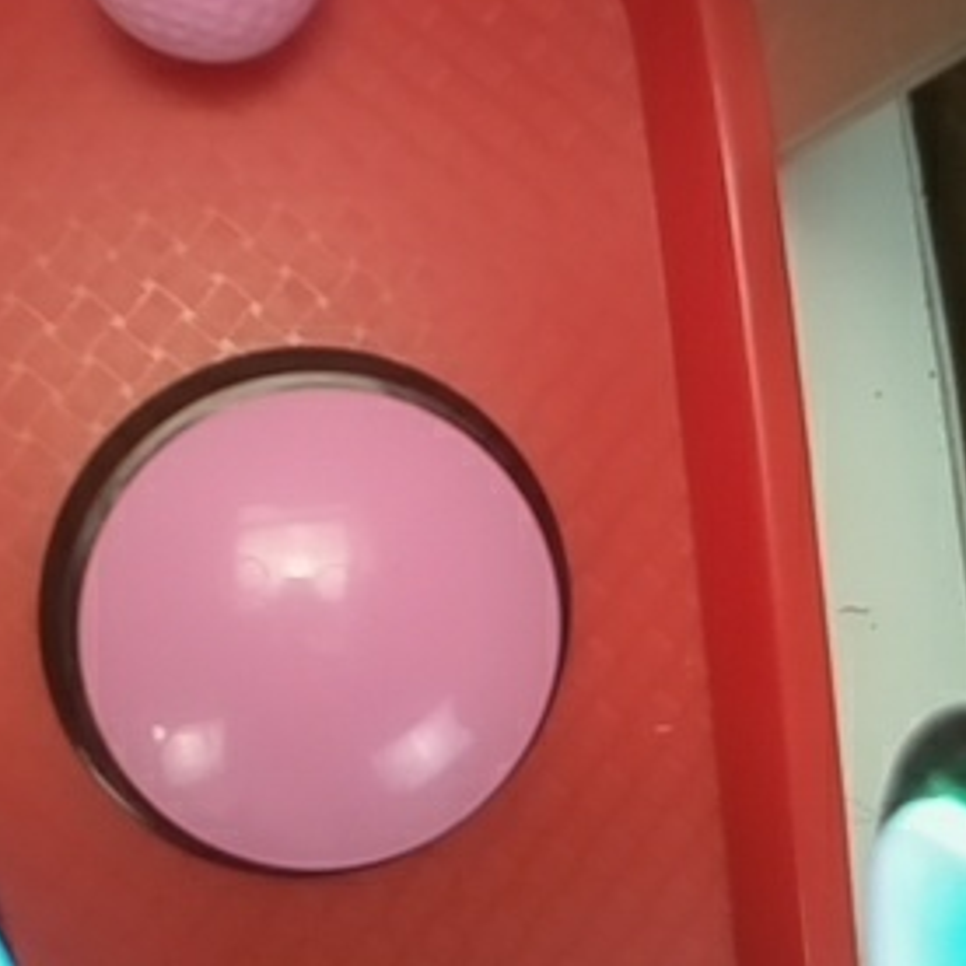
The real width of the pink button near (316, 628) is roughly 0.081 m.
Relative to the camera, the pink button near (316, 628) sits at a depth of 0.172 m.
